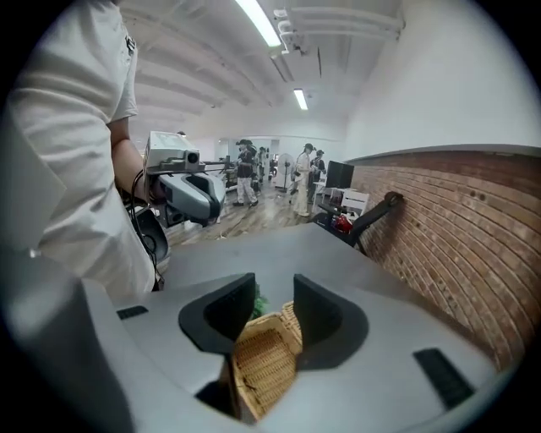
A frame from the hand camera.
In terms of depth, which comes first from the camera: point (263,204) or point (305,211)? point (305,211)
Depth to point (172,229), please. around 190 centimeters
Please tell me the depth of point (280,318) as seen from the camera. around 20 centimeters
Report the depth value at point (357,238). around 126 centimeters
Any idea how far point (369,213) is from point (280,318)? around 149 centimeters
